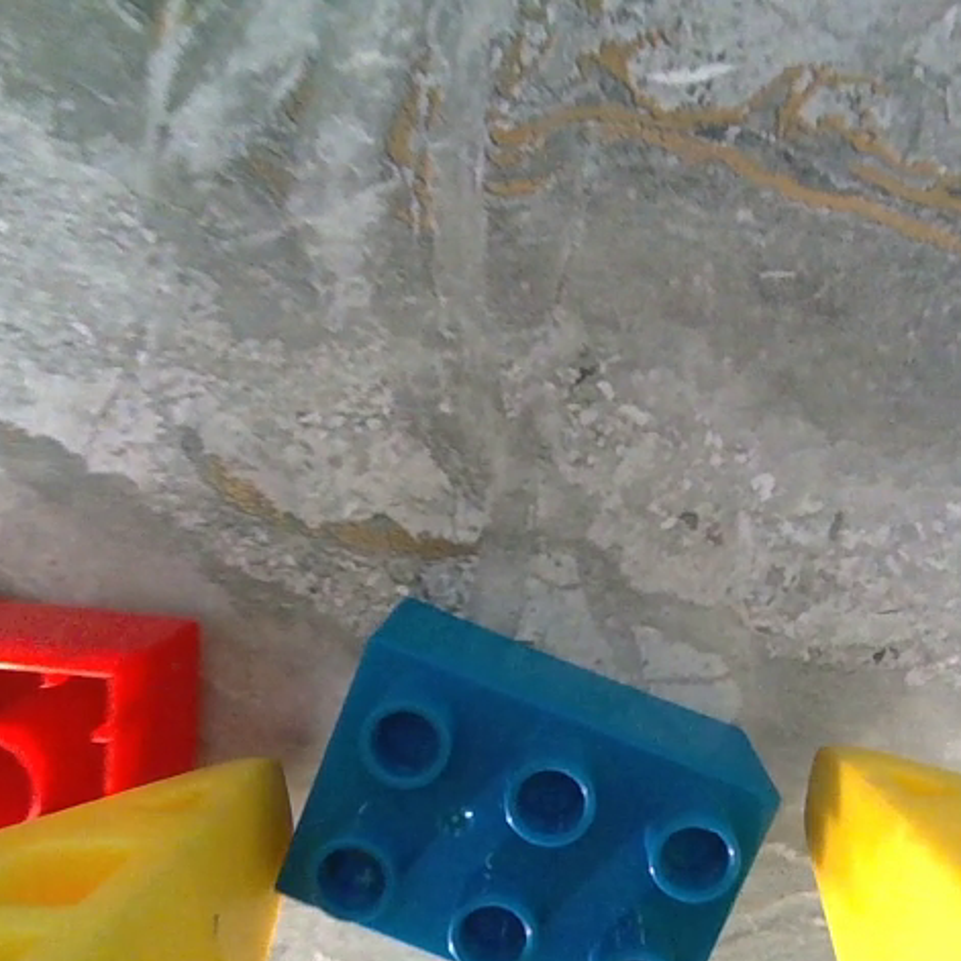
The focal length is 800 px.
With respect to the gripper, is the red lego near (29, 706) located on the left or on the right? left
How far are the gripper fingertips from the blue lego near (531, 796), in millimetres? around 11 millimetres
